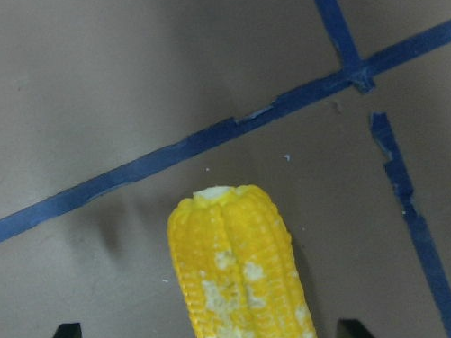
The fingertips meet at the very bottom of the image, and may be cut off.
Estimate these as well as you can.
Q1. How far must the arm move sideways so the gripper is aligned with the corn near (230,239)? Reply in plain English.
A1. To line the gripper up with the corn, it needs to move 0.9 cm right.

